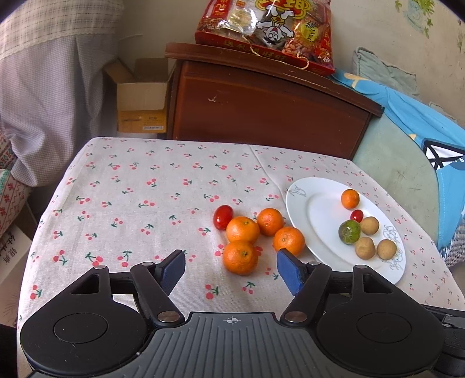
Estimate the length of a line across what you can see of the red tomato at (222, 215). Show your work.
Actual span ~ 2.7 cm
Opposite edges: (215, 227), (229, 205)
Apparent span = sqrt((229 - 215)**2 + (227 - 205)**2) = 26 px
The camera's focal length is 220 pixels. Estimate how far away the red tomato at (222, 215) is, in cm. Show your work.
Depth = focal length * actual span / apparent span = 220 * 2.7 / 26 = 22.8 cm
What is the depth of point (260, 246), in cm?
21.7
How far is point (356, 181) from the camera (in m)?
0.41
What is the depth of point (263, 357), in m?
0.04
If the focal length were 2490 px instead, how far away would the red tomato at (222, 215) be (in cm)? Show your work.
Depth = focal length * actual span / apparent span = 2490 * 2.7 / 26 = 258.6 cm
